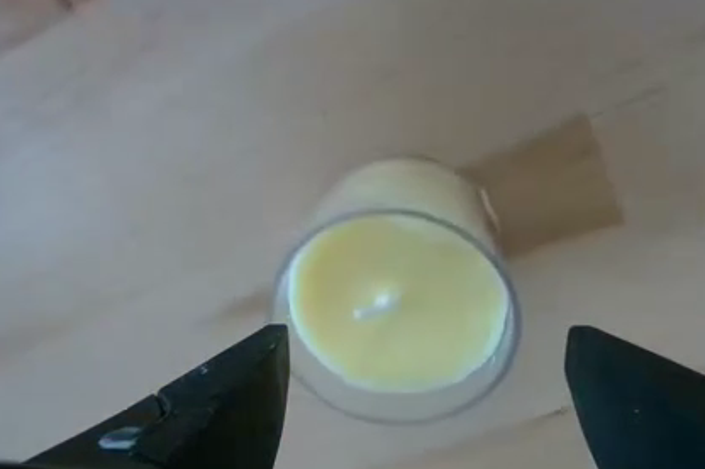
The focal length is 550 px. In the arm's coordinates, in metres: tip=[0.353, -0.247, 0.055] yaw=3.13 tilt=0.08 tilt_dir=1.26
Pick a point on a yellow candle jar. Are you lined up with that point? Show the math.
Yellow candle jar: pixel (395, 305)
Going straight down, the gripper lands at: (422, 323)
Gap right in the picture: about -0.006 m
Gap up in the picture: about 0.004 m
Picture right, in the arm's axes = (cos(yaw), sin(yaw)) = (cos(3.13), sin(3.13)) = (-1.000, 0.012)
Picture up, in the arm's axes = (-sin(yaw), cos(yaw)) = (-0.012, -1.000)
Move = gap right * picture right + gap up * picture up = -0.006 * (-1.000, 0.012) + 0.004 * (-0.012, -1.000) = (0.006, -0.004) m
New position = tip + move = (0.353, -0.247) + (0.006, -0.004) = (0.359, -0.251) m
Distance to move = sqrt(0.006^2 + (-0.004)^2) = 0.007 m
Lined up (within 0.02 m)? 0.007 < 0.02, so yes
